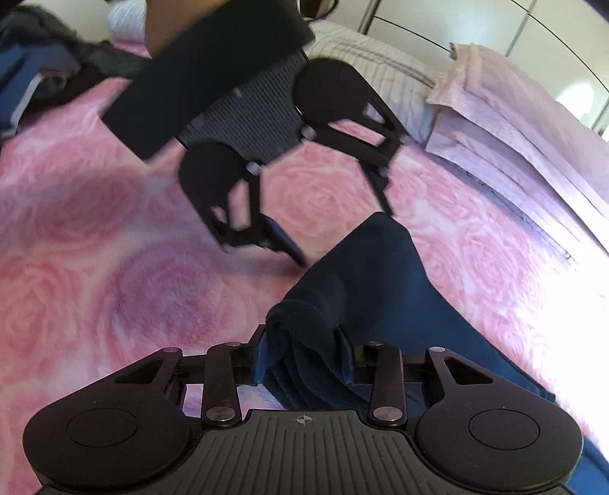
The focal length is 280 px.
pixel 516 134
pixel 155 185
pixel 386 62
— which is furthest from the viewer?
pixel 386 62

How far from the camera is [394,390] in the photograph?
0.216 feet

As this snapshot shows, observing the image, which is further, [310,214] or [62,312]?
[310,214]

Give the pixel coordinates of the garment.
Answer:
[380,286]

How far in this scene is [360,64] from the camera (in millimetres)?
506

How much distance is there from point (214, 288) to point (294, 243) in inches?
3.24

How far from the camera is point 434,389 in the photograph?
0.071m

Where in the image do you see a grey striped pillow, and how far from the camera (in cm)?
(380,68), 51.0 cm

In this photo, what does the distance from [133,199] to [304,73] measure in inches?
8.23

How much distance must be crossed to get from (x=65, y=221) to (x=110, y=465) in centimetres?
28.1

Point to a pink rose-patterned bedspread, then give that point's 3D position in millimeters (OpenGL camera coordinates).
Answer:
[113, 286], at (-152, -21, -192)

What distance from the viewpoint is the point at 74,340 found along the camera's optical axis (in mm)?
154

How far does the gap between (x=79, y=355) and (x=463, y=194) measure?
0.599m

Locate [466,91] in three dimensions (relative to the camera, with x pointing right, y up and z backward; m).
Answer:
(0.328, 0.333, -0.402)

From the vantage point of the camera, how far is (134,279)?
202 mm

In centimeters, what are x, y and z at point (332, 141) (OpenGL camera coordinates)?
(2.4, 8.8, -19.3)

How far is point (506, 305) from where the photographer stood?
1.032ft

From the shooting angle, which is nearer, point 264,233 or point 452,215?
point 264,233

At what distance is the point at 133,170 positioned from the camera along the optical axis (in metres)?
0.277

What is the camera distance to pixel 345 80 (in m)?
0.166
